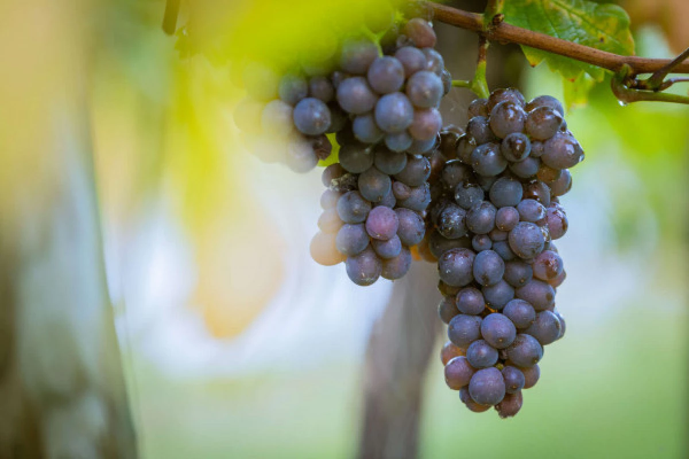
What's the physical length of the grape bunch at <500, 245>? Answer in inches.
~6 inches.
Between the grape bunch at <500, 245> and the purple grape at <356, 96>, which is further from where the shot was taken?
The grape bunch.
